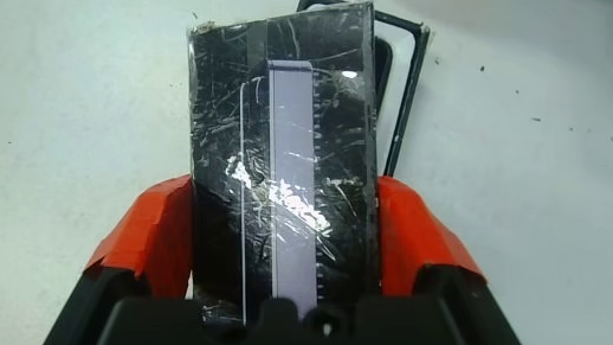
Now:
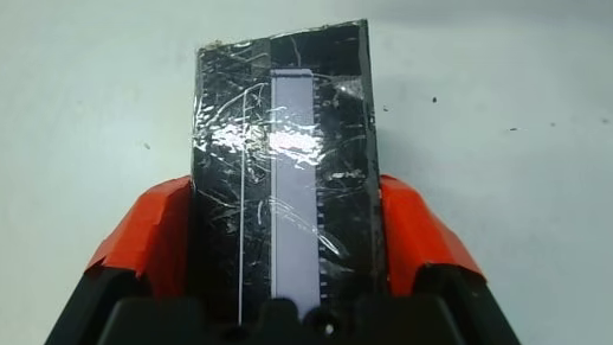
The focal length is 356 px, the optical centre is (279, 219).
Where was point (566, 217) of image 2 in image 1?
[537, 226]
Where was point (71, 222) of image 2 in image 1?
[96, 99]
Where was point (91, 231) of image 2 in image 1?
[115, 115]
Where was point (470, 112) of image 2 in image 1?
[491, 112]
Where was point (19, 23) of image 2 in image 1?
out of view
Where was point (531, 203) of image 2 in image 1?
[514, 206]
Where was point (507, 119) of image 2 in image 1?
[518, 128]
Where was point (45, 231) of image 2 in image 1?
[66, 101]
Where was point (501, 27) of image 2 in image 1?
[540, 45]
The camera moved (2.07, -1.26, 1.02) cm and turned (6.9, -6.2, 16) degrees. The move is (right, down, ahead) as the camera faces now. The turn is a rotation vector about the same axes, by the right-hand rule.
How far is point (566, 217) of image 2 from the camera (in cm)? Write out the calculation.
In image 1: (537, 226)
Lens distortion: small
Without the rotation = (537, 226) rotated by (-6.9, 6.2, -16) degrees = (597, 187)
Parallax in x = 597 - 566 = 31 px
Pixels from centre = 597 - 279 = 318 px
Depth = (focal length * move right - pixels from centre * move ahead) / parallax = (356 * 2.07 - 318 * 1.02) / 31 = (736.92 - 324.36) / 31 = 412.56 / 31 = 13.3 cm
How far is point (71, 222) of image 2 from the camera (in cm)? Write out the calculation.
In image 1: (96, 99)
Lens distortion: small
Without the rotation = (96, 99) rotated by (-6.9, 6.2, -16) degrees = (128, 195)
Parallax in x = 128 - 71 = 57 px
Pixels from centre = 128 - 279 = -151 px
Depth = (focal length * move right - pixels from centre * move ahead) / parallax = (356 * 2.07 - (-151) * 1.02) / 57 = (736.92 - (-154.02)) / 57 = 890.94 / 57 = 15.6 cm
